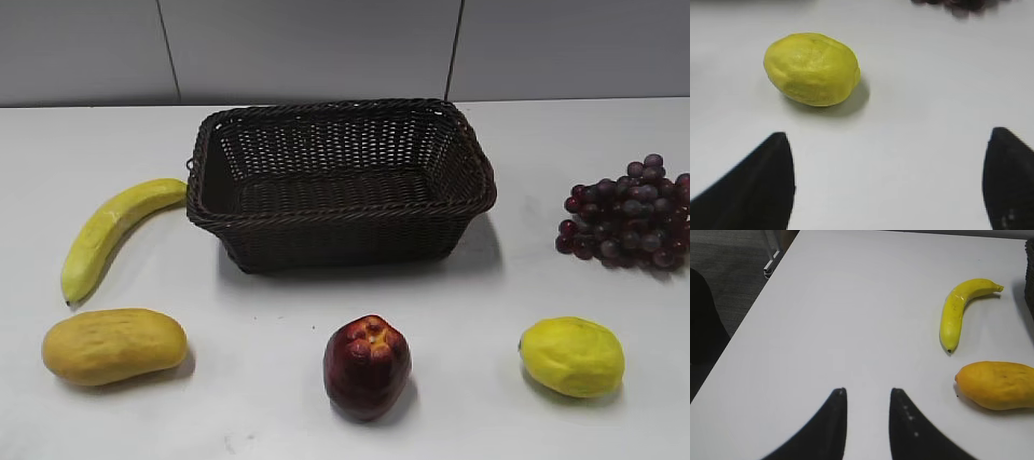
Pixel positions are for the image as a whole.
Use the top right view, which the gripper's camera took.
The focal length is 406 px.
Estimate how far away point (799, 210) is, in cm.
34.5
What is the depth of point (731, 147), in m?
0.382
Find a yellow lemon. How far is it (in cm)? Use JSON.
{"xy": [812, 69], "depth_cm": 36.4}
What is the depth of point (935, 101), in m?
0.409
